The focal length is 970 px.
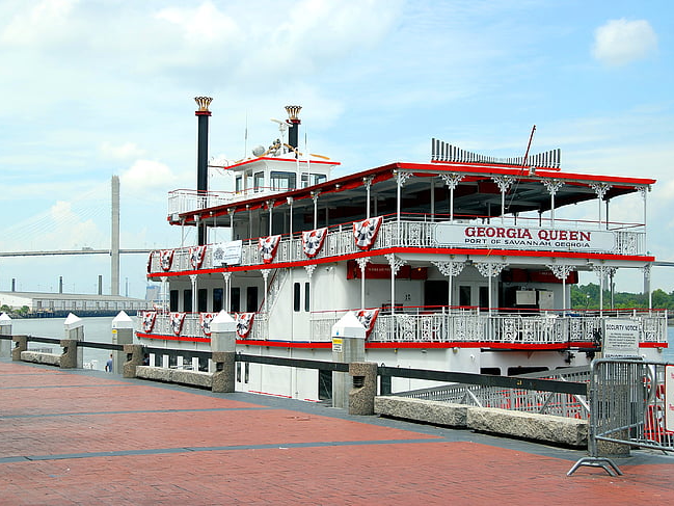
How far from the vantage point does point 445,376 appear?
13435 millimetres

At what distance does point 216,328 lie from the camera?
18986 mm

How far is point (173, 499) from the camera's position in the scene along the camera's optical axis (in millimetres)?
8146

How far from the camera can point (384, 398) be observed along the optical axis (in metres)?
14.4

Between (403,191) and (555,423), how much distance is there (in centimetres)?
2013

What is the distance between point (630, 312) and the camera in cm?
2860

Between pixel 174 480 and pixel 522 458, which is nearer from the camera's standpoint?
pixel 174 480

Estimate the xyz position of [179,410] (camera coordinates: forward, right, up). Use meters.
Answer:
(15.07, -2.47, -2.47)

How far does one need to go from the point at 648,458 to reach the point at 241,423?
5622 mm

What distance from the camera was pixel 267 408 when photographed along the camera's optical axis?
15705 millimetres

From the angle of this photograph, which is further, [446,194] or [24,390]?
[446,194]

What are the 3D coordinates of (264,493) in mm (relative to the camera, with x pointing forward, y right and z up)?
(8516, -641, -2114)

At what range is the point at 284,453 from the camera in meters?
10.8

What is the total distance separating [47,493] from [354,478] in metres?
2.85

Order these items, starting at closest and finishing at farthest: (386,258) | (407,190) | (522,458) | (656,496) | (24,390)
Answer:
(656,496)
(522,458)
(24,390)
(386,258)
(407,190)

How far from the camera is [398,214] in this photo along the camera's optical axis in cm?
2471

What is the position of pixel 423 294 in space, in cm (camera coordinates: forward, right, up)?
(2836, 252, -122)

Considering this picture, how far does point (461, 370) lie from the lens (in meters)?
24.4

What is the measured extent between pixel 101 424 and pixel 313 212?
921 inches

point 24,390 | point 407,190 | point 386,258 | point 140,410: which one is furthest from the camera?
point 407,190

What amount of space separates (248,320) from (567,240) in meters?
11.0

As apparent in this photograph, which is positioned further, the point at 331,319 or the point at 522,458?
the point at 331,319

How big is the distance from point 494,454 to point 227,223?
30.0 meters
